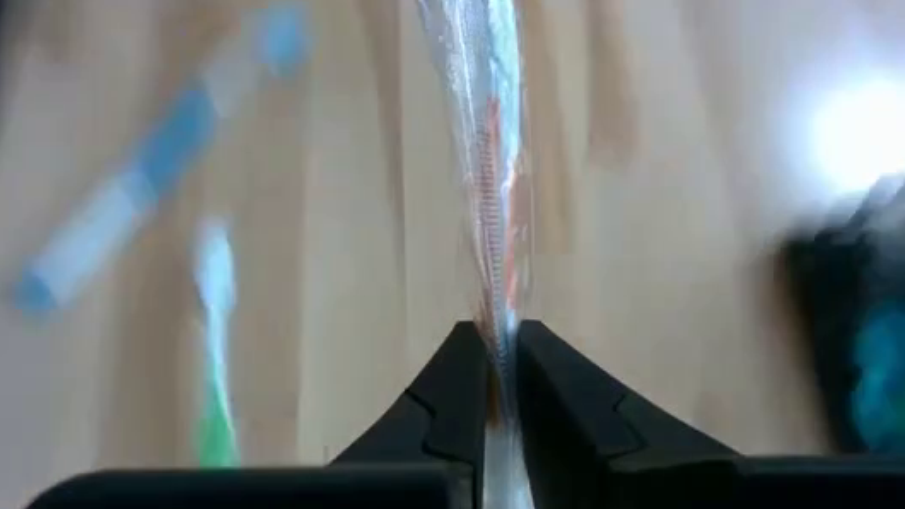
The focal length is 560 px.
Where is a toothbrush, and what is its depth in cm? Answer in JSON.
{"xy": [263, 50], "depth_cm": 28.5}
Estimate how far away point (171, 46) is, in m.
0.277
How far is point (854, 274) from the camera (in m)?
0.273
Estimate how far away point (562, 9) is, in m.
0.332
